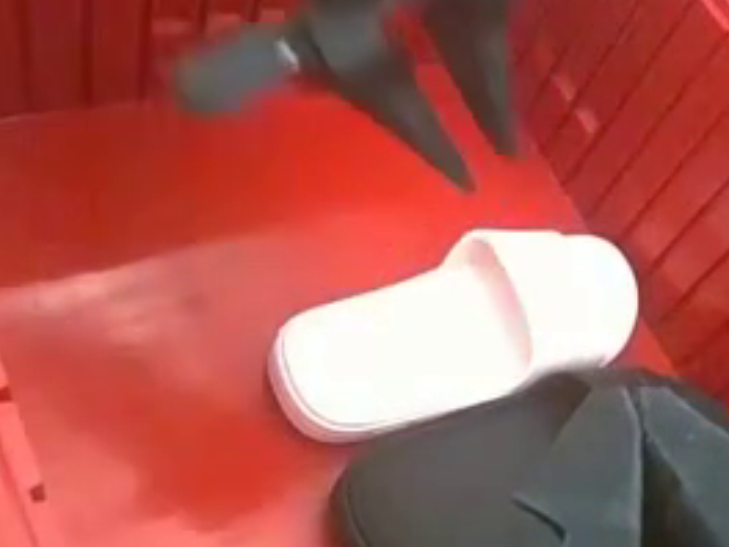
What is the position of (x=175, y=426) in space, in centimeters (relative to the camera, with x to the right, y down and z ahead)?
(-9.5, 8.0, 49.3)

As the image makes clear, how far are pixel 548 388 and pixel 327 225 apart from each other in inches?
6.92

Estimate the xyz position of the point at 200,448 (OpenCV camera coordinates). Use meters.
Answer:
(-0.082, 0.091, 0.489)

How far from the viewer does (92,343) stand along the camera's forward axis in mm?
507

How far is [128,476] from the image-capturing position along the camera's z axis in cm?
47.2

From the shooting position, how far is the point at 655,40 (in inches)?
21.55

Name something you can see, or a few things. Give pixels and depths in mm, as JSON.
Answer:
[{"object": "pink slide", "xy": [454, 327], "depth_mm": 531}]

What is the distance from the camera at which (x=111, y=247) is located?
1.775ft

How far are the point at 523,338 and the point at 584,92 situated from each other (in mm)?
201

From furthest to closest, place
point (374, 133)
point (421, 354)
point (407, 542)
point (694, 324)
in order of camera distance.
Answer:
point (374, 133), point (694, 324), point (421, 354), point (407, 542)

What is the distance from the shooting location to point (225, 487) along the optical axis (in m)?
0.481

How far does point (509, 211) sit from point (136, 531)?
329mm

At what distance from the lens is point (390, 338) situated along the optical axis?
51.5cm

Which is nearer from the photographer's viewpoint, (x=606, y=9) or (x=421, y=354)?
(x=421, y=354)

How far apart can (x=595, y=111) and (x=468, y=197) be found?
10.8 cm

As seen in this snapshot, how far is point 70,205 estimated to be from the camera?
548 millimetres

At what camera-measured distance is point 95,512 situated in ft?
1.506

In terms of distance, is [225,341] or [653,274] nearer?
[225,341]
